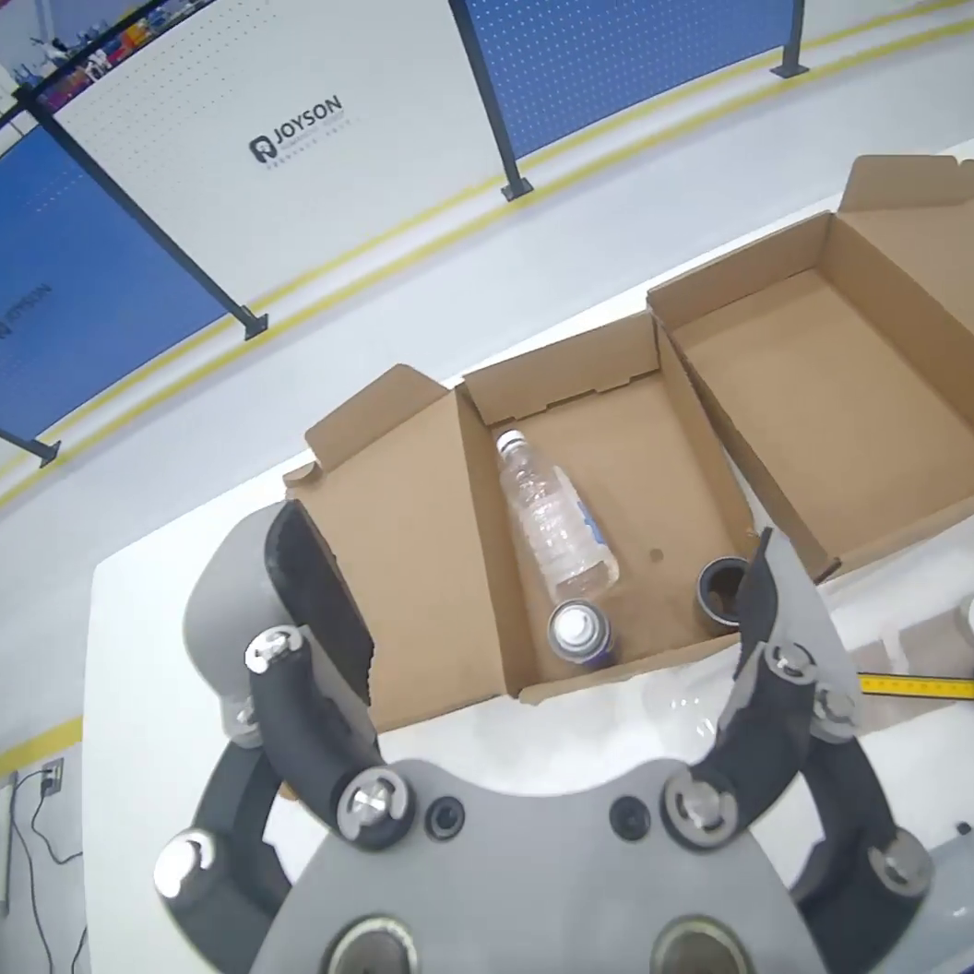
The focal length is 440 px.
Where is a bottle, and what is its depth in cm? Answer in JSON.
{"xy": [576, 563], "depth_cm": 37.3}
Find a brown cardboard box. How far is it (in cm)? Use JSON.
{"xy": [904, 353], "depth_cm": 41.8}
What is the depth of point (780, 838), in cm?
30.5
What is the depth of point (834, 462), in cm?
39.9
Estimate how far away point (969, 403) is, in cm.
37.1
